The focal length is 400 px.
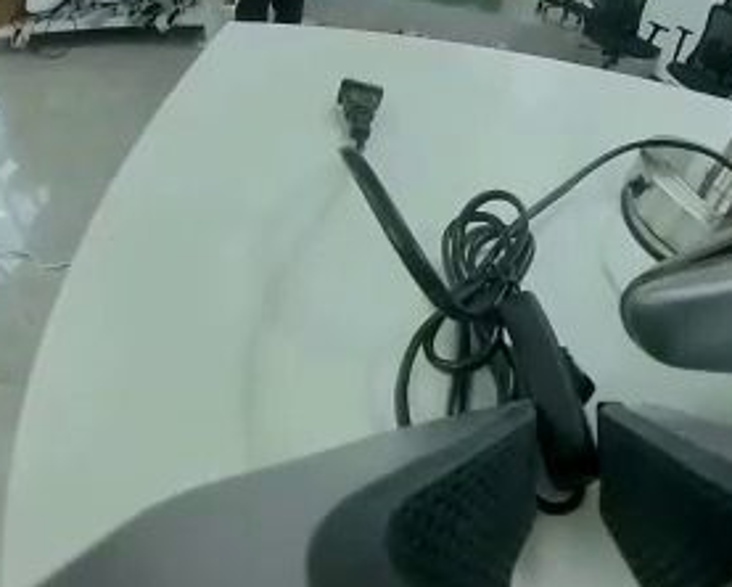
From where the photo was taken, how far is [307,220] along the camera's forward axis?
0.631 feet

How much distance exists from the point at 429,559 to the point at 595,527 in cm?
6.5

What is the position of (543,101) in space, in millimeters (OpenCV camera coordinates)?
(144, -169, 299)

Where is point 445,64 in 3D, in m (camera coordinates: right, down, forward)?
(0.058, -0.209, 0.330)

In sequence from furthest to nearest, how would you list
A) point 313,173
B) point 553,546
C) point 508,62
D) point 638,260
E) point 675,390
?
point 508,62, point 313,173, point 638,260, point 675,390, point 553,546

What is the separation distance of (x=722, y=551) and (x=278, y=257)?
17.4 cm

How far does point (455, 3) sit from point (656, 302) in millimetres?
3992

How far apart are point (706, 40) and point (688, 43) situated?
30.9 centimetres

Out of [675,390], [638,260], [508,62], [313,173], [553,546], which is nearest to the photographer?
[553,546]

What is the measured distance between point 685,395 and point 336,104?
0.882 feet

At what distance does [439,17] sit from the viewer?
2.85 m

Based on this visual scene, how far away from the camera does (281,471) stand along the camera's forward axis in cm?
8.9

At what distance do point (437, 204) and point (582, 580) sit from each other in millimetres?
171

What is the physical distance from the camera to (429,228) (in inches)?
7.53

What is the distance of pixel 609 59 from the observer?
224.8cm

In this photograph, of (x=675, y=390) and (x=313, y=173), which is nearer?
(x=675, y=390)

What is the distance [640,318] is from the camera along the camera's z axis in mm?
98

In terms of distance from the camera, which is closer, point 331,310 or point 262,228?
point 331,310

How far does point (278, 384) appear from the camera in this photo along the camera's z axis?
142mm

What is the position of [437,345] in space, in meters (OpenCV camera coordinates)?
(0.024, 0.019, 0.145)

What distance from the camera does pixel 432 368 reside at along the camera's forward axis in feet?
0.46

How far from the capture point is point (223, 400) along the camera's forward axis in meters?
0.14
